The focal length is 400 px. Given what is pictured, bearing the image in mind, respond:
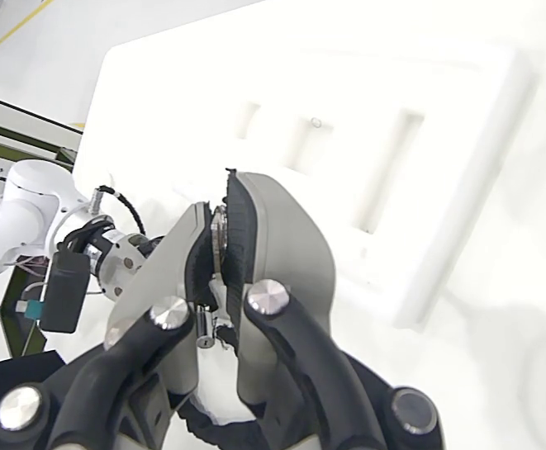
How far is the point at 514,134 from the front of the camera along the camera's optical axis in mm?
285

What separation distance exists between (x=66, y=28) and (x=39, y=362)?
3.021 m

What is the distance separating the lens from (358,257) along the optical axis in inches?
12.17

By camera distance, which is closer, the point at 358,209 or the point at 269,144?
the point at 358,209

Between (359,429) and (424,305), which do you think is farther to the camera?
(424,305)

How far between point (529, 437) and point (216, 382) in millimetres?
288

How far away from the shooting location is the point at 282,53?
409mm

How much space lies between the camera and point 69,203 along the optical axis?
0.409 metres

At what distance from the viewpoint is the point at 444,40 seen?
0.293 meters

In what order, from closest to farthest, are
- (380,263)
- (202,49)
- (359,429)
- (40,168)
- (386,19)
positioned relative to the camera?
1. (359,429)
2. (380,263)
3. (386,19)
4. (40,168)
5. (202,49)

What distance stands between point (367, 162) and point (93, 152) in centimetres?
58.3

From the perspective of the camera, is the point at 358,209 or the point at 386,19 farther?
the point at 386,19

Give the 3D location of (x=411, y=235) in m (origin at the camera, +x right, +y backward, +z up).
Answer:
(0.095, -0.282, -0.008)

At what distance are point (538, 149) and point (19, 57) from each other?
481.9cm

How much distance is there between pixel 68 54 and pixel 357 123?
314.5 centimetres

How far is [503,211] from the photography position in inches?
11.18

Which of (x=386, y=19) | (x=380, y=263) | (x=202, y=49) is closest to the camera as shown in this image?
(x=380, y=263)

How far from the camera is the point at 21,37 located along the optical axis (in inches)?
149.73

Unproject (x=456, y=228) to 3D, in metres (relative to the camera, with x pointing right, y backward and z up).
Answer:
(0.127, -0.285, -0.003)

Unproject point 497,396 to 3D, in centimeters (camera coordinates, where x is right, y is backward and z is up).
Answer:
(14.7, -27.1, -11.3)

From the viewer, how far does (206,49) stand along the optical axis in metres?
0.528

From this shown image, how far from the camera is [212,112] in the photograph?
474 millimetres

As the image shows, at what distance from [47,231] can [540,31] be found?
48.8cm
